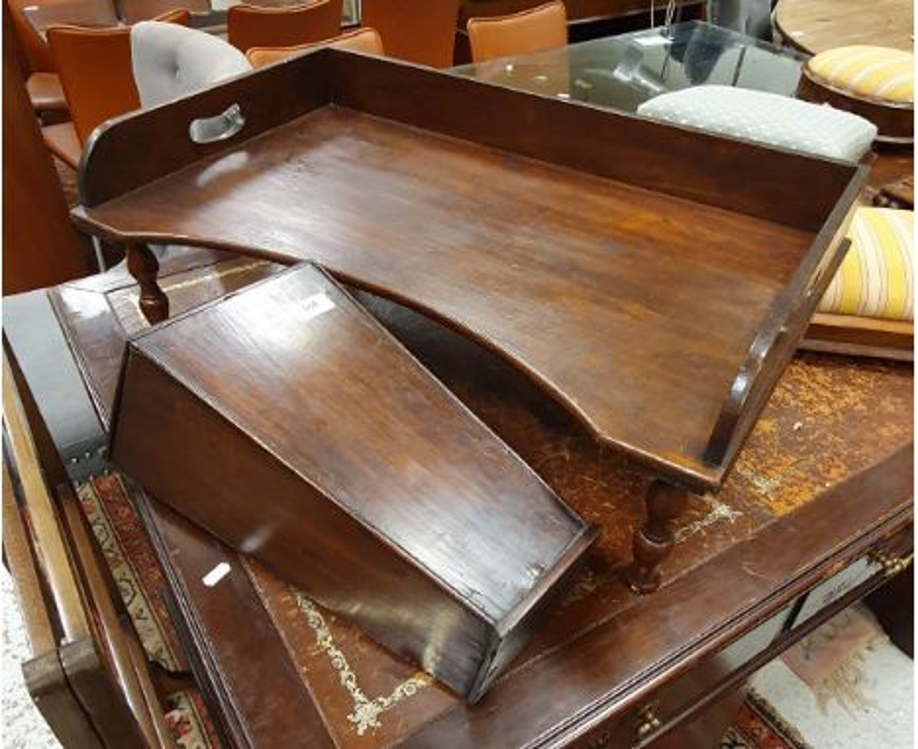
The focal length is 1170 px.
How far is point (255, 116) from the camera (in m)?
1.119
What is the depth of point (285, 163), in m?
1.080
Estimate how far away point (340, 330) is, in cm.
91.5
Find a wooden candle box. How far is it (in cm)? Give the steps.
Pixel: (348, 473)
Opposite edges: (148, 332), (540, 610)
Size in pixels = sqrt((540 - 148)^2 + (610 - 332)^2) = 481 px
Actual size ≈ 34.9 cm
Depth = focal length * actual size / size in pixels = 1170 * 34.9 / 481 = 84.9 cm
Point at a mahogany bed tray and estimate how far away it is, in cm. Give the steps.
Pixel: (505, 238)
Opposite edges: (99, 132), (805, 326)
Size in pixels = sqrt((805 - 99)^2 + (326 - 132)^2) = 732 px
Actual size ≈ 61.4 cm
Depth = focal length * actual size / size in pixels = 1170 * 61.4 / 732 = 98.1 cm
